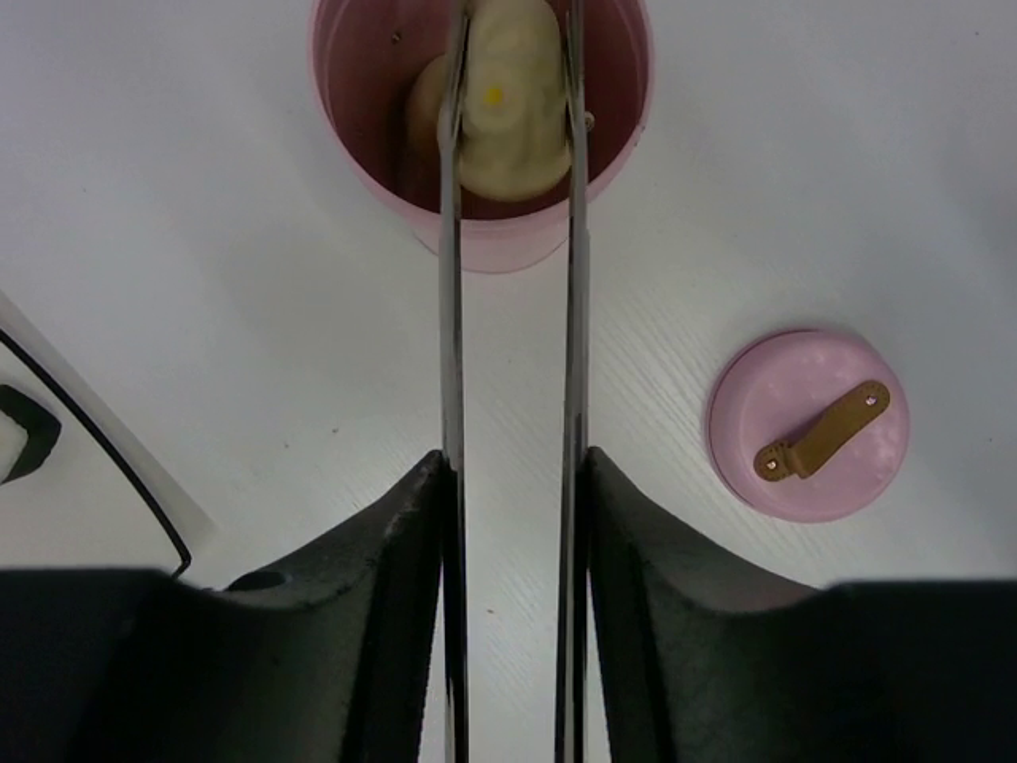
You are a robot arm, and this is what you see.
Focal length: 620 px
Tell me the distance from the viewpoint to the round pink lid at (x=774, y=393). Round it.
~33 cm.
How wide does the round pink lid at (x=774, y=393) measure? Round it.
~11 cm.
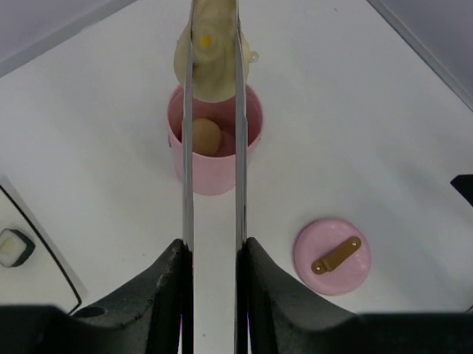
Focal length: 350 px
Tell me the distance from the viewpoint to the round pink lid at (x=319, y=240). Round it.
~48 cm.
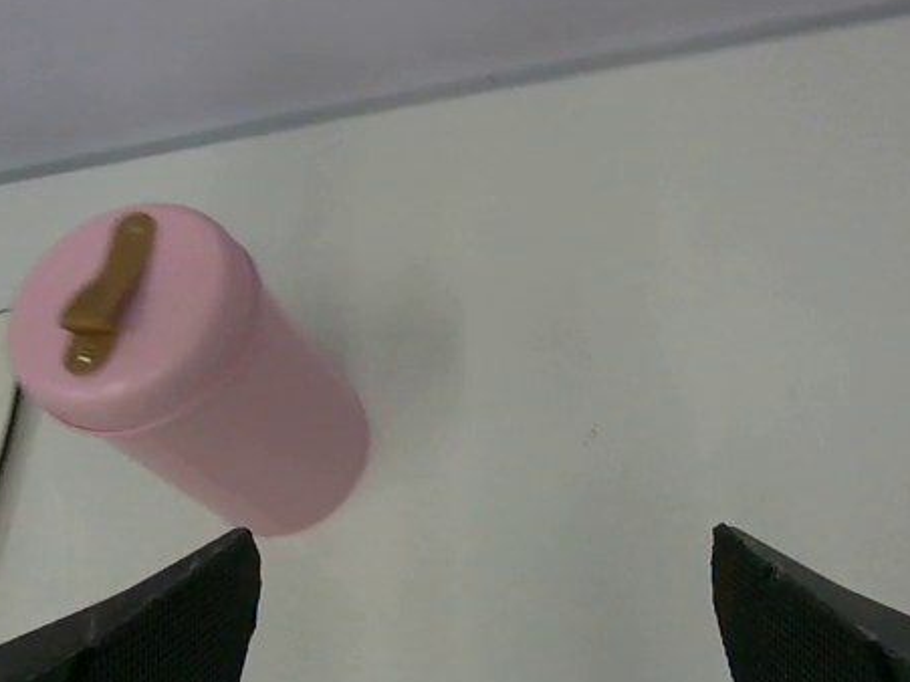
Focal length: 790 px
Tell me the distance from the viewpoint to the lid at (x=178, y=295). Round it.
~32 cm.
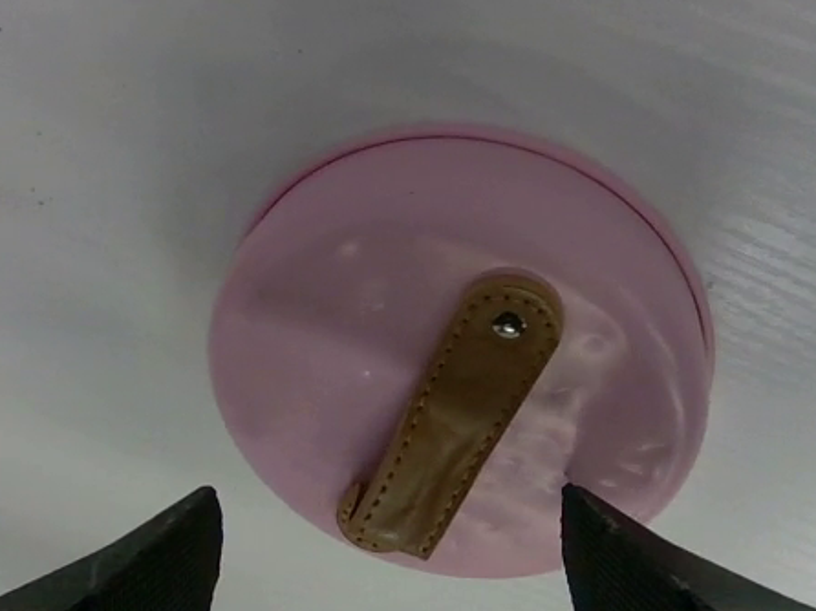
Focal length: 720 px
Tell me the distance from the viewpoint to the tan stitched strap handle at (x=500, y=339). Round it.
~13 cm.
